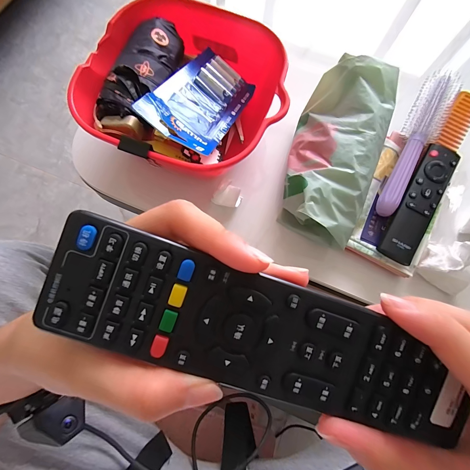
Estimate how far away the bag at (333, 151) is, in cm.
31.8
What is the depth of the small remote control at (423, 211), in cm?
31.4
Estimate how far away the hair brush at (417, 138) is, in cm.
32.7
